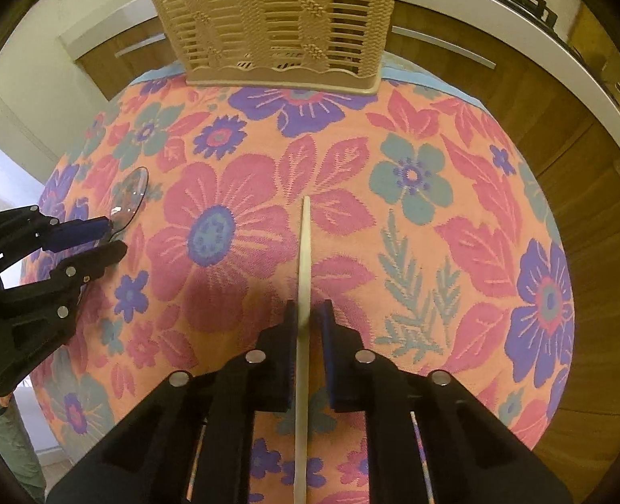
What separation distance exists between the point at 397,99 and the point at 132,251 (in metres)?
0.238

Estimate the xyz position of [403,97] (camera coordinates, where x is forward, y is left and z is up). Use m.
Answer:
(0.170, -0.080, 0.132)

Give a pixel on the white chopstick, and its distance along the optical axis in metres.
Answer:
(304, 246), 0.137 metres

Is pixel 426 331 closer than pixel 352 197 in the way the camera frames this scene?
Yes

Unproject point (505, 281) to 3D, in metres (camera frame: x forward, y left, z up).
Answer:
(0.130, -0.135, -0.020)

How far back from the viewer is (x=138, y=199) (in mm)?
151

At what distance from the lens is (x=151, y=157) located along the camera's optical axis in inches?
6.33

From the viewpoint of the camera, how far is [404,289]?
0.132 metres

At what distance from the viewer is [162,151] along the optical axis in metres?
0.162

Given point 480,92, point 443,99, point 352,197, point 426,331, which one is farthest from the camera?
point 480,92

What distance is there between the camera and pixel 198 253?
139 mm

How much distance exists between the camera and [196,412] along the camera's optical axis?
0.199ft

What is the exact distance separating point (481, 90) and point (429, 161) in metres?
0.253

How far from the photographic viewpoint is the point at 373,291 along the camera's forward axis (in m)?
0.132

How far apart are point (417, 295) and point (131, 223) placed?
19.9cm

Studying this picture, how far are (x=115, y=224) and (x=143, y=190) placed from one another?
0.118 ft

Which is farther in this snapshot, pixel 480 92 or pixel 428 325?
pixel 480 92

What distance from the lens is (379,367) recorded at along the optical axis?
0.074 meters
